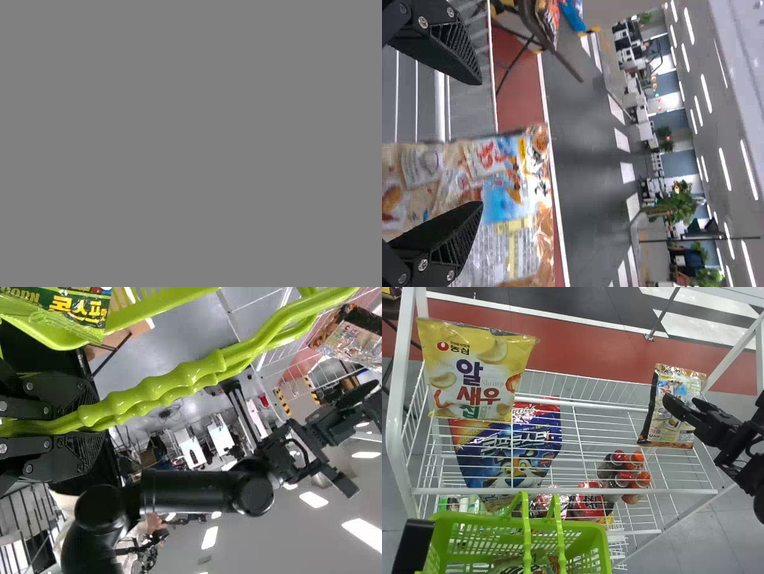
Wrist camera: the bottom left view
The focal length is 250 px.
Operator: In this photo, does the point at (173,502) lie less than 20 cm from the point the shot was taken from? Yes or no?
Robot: no
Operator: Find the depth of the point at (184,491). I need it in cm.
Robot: 42.6 cm
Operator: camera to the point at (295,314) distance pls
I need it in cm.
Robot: 16.0 cm
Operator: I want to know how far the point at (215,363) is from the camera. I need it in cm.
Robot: 15.7 cm
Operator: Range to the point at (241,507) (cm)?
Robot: 42.4 cm
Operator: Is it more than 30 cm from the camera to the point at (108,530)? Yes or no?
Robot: yes
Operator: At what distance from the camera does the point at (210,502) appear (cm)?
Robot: 43.3 cm
